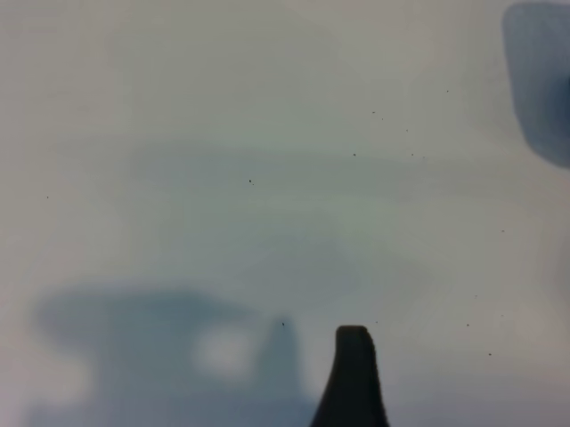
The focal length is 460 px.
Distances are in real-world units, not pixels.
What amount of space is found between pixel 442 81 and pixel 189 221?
236mm

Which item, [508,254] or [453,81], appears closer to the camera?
[508,254]

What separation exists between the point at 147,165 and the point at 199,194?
0.041m

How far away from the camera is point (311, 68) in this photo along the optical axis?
0.365m

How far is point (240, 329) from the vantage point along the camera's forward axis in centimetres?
26.7

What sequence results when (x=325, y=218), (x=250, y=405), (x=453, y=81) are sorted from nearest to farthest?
(x=250, y=405) → (x=325, y=218) → (x=453, y=81)

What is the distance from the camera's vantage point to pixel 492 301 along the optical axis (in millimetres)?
293

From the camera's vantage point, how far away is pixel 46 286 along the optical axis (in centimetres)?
26.5

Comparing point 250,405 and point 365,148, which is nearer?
point 250,405

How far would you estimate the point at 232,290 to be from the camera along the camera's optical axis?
0.276 m

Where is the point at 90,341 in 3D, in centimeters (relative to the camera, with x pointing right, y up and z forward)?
(-11.0, -7.7, 25.5)

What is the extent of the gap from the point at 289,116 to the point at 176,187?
99 mm

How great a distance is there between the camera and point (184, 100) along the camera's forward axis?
33.5 cm

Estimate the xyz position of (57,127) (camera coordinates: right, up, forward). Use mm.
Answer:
(-157, 50, 311)

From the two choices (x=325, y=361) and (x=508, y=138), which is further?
(x=508, y=138)

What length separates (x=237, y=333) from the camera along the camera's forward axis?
0.872ft

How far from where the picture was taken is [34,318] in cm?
25.7

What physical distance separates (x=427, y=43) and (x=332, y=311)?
25.6 centimetres

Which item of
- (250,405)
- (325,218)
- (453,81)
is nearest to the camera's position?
(250,405)

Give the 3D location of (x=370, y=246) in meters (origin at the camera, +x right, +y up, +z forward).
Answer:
(0.052, -0.029, 0.300)

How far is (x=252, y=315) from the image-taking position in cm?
27.1

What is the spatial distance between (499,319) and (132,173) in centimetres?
25.1

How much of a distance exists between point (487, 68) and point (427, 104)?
0.075m
